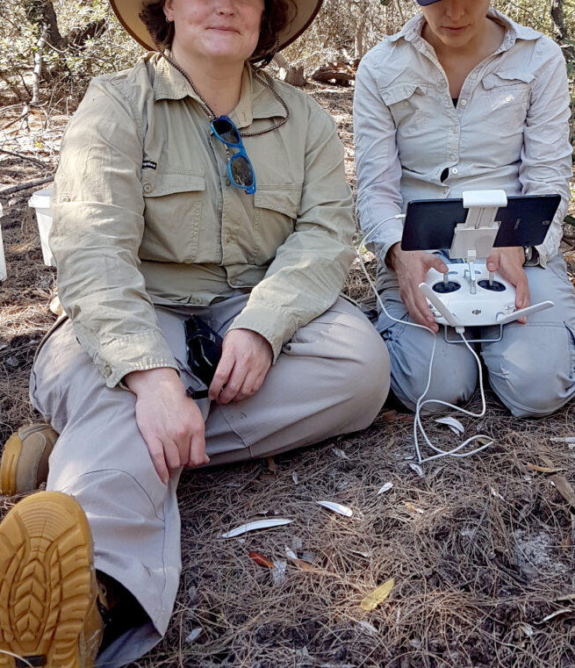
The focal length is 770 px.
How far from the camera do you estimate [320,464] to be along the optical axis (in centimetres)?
215

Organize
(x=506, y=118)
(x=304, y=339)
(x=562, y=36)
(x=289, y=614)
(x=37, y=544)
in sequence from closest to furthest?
(x=37, y=544)
(x=289, y=614)
(x=304, y=339)
(x=506, y=118)
(x=562, y=36)

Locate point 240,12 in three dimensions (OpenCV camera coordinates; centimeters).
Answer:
(-12, -84, 199)

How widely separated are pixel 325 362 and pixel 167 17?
3.49 feet

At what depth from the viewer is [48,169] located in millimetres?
5119

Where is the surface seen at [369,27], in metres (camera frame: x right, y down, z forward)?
(0.78, -2.93, 7.24)

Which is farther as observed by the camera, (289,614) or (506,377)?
(506,377)

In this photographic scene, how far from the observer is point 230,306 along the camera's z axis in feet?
7.19

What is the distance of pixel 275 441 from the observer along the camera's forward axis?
208 centimetres

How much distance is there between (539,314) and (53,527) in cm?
167

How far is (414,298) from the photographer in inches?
95.0

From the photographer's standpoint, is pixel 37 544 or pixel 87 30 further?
pixel 87 30

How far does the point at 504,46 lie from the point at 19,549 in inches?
81.3

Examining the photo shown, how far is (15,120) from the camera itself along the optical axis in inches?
254

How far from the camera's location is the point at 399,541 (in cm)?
180

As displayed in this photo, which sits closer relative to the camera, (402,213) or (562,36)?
(402,213)

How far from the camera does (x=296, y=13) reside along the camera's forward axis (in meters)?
2.26

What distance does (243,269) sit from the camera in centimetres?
222

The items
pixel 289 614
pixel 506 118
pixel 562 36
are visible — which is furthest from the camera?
pixel 562 36

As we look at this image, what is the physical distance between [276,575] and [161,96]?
1.26 m

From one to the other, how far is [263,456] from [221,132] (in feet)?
2.95

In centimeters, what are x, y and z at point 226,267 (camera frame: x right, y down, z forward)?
(-17, -19, 219)

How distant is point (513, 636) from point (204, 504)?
82 centimetres
